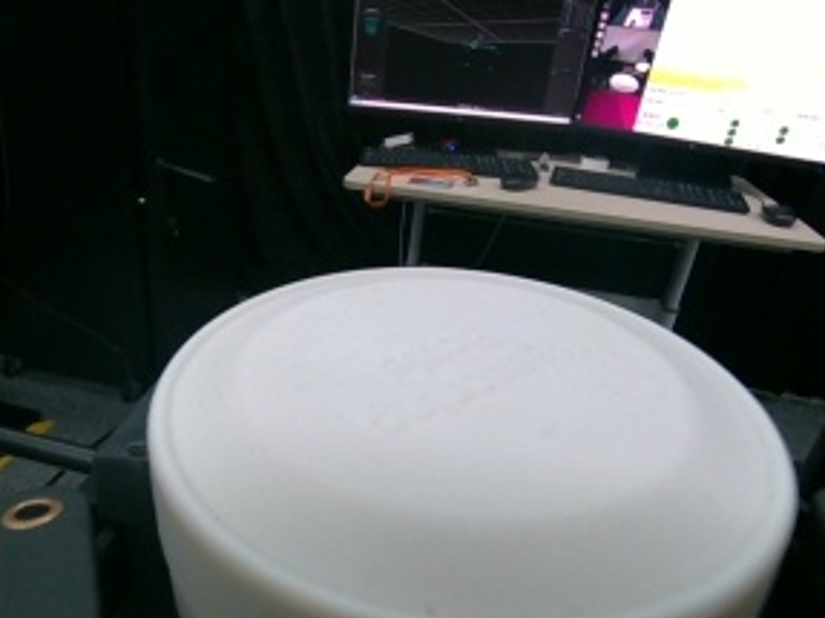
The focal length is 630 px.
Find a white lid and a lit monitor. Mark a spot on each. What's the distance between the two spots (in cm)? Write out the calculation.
White lid: at (469, 418), depth ≈ 7.4 cm
Lit monitor: at (625, 67), depth ≈ 150.9 cm
Difference across the image ≈ 94.0 cm
Depth difference = 150.9 - 7.4 = 143.5 cm
Total distance = √(difference across the image² + depth difference²) = √(94.0² + 143.5²) = 171.5 cm
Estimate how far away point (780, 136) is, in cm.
141.6
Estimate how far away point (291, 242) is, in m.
2.250
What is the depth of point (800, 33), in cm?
134.2
